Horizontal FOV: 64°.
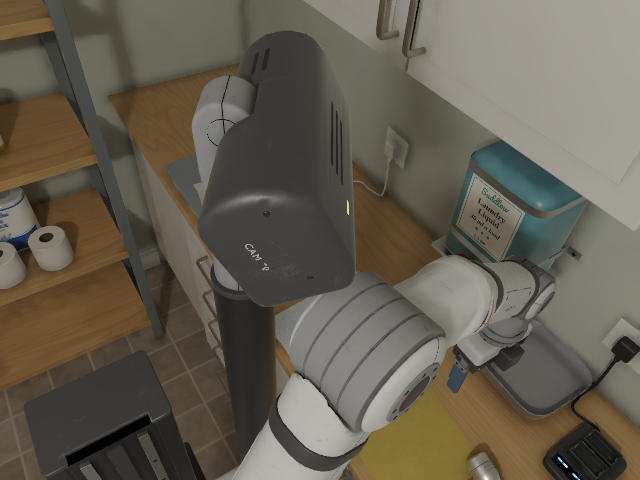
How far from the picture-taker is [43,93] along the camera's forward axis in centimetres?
162.9

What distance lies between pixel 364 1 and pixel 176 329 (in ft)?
5.508

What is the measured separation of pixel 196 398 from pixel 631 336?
4.921 ft

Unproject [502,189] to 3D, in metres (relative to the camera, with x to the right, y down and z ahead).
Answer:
(0.309, -0.085, 0.869)

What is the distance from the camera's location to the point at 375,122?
54.95 inches

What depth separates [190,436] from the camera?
1.840m

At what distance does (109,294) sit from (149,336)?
23.5 cm

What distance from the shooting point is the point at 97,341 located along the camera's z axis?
1.929 meters

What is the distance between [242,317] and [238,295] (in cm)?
3.0

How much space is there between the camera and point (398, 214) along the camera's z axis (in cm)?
140.8

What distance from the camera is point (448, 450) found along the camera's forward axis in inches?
38.00

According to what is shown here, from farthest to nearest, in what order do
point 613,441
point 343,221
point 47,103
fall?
point 47,103 → point 613,441 → point 343,221

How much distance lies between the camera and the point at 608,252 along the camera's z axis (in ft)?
3.056

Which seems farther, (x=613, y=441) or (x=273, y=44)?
(x=613, y=441)

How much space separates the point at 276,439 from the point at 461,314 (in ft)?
0.590

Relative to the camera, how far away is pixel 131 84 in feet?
5.805

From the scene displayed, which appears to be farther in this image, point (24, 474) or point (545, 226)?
point (24, 474)

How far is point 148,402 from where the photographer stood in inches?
21.76

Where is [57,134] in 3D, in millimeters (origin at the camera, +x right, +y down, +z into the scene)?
(-757, -304, 1481)

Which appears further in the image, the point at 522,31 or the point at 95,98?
the point at 95,98

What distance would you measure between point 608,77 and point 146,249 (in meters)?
2.082

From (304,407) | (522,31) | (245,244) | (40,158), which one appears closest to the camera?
(245,244)

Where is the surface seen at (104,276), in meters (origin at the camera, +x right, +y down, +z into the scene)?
(-0.899, 0.152, 2.142)
